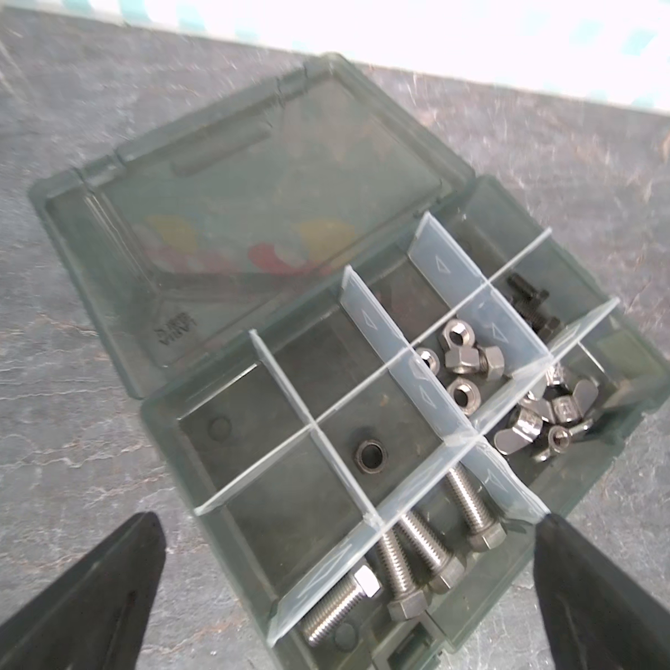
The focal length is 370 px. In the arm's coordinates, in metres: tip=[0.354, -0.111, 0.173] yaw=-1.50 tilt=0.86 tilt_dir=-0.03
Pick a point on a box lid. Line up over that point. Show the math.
Box lid: pixel (235, 202)
Going straight down, the gripper lands at: (309, 507)
Error right in the picture ≈ -0.070 m
Error up in the picture ≈ 0.221 m
Picture right, in the arm's axes = (cos(yaw), sin(yaw)) = (cos(-1.50), sin(-1.50)) = (0.071, -0.997)
Picture up, in the arm's axes = (-sin(yaw), cos(yaw)) = (0.997, 0.071)
Move = error right × picture right + error up × picture up = -0.070 × (0.071, -0.997) + 0.221 × (0.997, 0.071) = (0.215, 0.085) m
Goal = tip + move = (0.354, -0.111) + (0.215, 0.085) = (0.569, -0.026) m
Distance to move = √(0.215² + 0.085²) = 0.231 m
Already lined up (within 0.02 m)? 0.231 ≥ 0.02, so no
